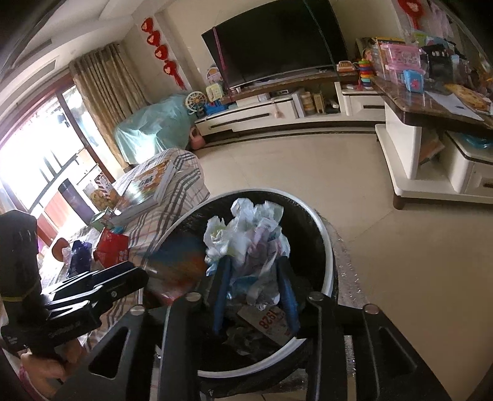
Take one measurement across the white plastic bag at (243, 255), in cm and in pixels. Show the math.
Physical size ≈ 6.8 cm
Endpoints: (234, 300), (255, 205)
Apparent size = √((255 − 234)² + (300 − 205)²) = 97 px
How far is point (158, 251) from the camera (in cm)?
20.6
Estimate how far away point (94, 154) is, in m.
1.799
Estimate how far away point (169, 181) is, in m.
0.416
